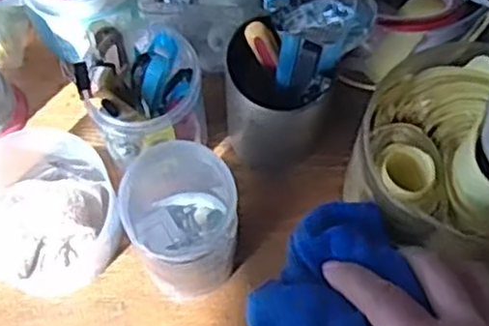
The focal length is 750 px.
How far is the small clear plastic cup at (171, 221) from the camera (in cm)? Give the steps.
Endpoints: (178, 139), (178, 301)
Physical size ≈ 9.8 cm
Size in pixels = 301 - 139 = 162 px
Depth = focal length * physical size / size in pixels = 750 * 9.8 / 162 = 45.4 cm
